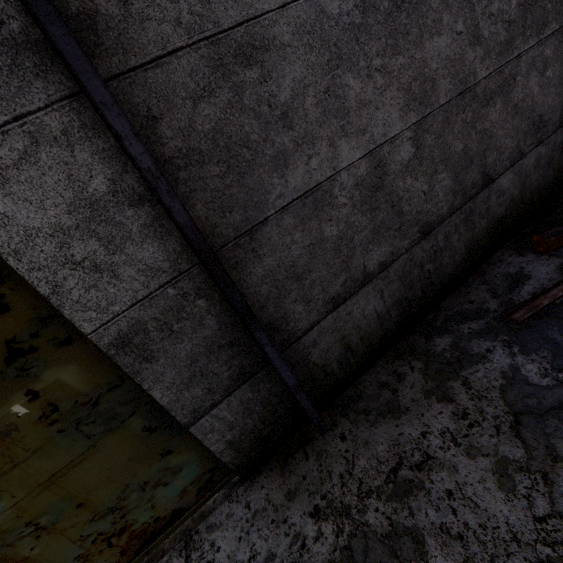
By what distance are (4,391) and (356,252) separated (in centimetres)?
337

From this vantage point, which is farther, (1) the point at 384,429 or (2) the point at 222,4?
(1) the point at 384,429

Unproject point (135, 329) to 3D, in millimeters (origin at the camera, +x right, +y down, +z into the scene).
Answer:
(-1192, 393, 2305)

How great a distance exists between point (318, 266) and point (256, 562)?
290 centimetres

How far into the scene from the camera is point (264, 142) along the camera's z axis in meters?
2.38

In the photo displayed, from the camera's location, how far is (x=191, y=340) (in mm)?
2547

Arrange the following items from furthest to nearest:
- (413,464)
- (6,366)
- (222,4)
(413,464), (6,366), (222,4)

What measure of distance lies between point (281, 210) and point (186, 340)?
4.80 ft

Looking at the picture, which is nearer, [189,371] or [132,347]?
[132,347]

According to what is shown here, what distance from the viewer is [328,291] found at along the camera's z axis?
10.3 feet

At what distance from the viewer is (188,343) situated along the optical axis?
2.54m

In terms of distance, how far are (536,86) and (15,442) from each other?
7.12m

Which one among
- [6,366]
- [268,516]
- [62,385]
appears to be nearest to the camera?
[6,366]

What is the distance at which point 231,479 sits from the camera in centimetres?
341

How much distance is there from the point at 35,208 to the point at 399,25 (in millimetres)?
3454

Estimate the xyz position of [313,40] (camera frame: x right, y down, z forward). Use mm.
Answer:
(268, -2008, 2350)

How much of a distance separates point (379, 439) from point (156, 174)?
3299 millimetres

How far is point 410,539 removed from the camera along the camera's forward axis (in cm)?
234

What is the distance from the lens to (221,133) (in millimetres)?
2211

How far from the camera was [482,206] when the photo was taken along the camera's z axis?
4016mm

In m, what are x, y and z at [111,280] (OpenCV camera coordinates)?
(-1.29, -0.01, 2.13)

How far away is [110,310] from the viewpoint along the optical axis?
2.18 m

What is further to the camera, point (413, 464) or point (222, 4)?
point (413, 464)
